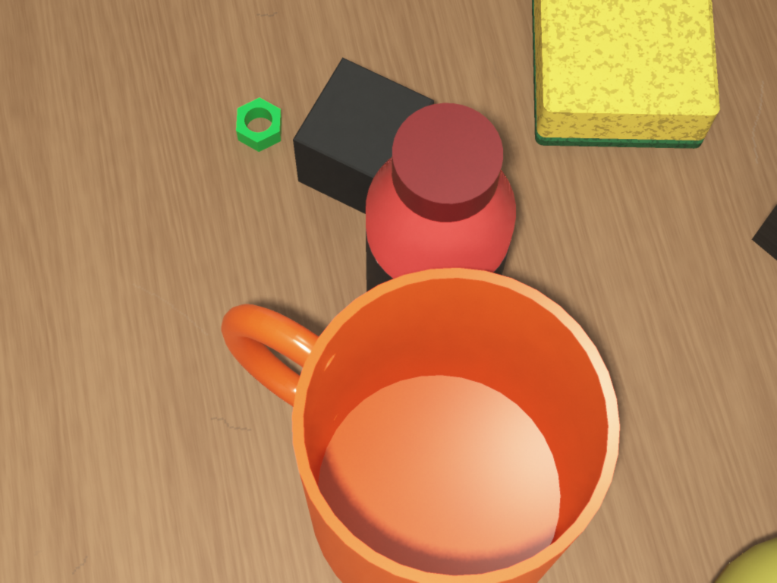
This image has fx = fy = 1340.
I need the width of the bottle.
A: 4.3 cm B: 2.2 cm
Answer: A
How far is the bottle from where the picture was taken?
A: 65.0 cm B: 35.5 cm C: 119.0 cm D: 19.4 cm
Answer: B
how wide would u say the nut is
Answer: 1.6 cm
Please compute the straight-line distance between the mug @ (441,427) and the bottle @ (439,197).
A: 12.6 cm B: 129.5 cm C: 59.6 cm D: 27.5 cm
Answer: A
